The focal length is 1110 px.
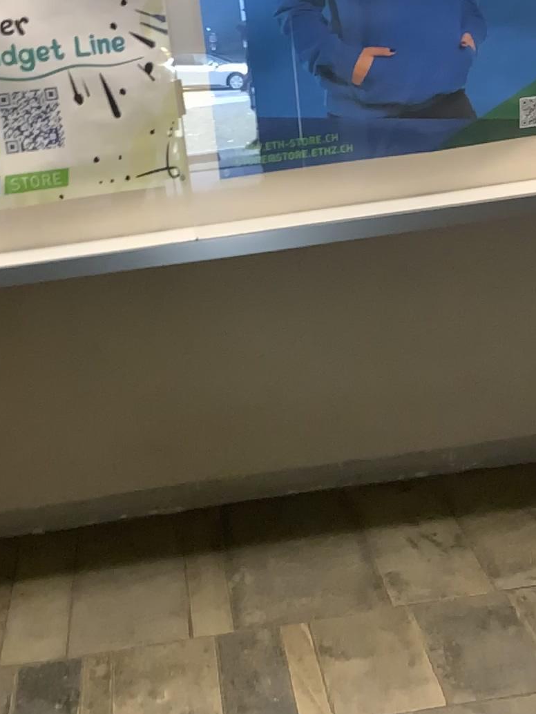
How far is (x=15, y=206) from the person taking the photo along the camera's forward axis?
261cm

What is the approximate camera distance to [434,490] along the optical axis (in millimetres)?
2959

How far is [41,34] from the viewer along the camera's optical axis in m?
2.46

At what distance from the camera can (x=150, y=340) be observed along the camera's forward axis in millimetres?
2812

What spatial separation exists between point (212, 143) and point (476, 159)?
0.65 m

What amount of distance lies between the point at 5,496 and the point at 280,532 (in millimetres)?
728

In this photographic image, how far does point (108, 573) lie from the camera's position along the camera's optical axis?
274cm

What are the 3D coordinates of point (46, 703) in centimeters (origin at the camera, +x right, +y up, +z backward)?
(-46, -71, -231)

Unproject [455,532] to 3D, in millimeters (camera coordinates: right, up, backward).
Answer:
(458, -426, -2757)

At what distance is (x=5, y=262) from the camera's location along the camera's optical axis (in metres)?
2.54

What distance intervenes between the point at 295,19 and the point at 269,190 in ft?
1.33

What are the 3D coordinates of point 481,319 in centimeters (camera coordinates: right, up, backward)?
(55, 10, -290)

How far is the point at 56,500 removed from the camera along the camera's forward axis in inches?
116

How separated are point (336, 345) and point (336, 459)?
326 millimetres

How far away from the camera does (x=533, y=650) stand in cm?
231

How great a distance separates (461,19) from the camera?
8.42 feet
